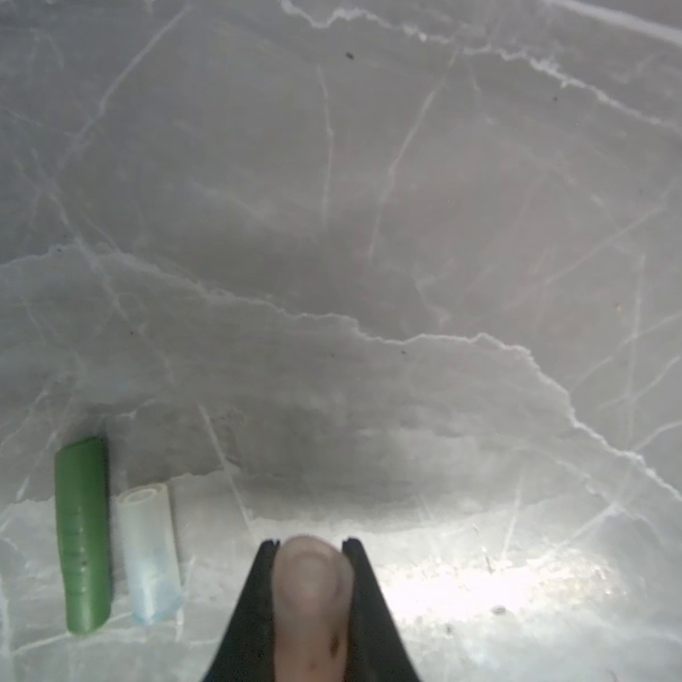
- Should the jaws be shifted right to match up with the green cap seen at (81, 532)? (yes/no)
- No
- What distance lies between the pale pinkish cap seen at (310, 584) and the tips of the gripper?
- It's 2.0 centimeters.
